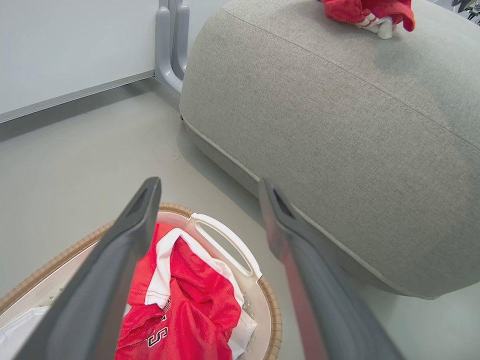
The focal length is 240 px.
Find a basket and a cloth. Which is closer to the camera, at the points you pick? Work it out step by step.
Basket: at (34, 293), depth ~ 26.9 cm
Cloth: at (374, 15), depth ~ 30.9 cm
Comparison: 26.9 < 30.9
Answer: basket
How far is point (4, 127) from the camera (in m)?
0.571
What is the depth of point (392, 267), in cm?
36.1
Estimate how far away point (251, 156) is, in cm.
44.6
